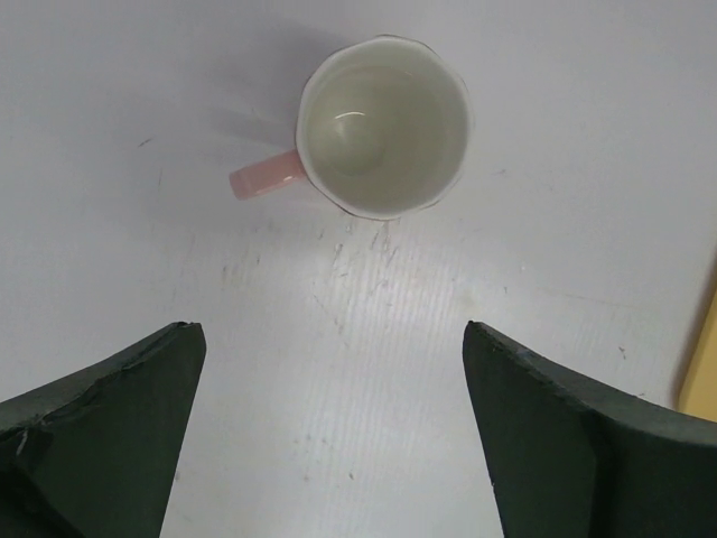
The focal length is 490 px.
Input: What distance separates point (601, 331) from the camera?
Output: 39.0 centimetres
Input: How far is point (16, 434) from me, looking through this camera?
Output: 6.5 centimetres
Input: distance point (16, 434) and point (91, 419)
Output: 1.7 centimetres
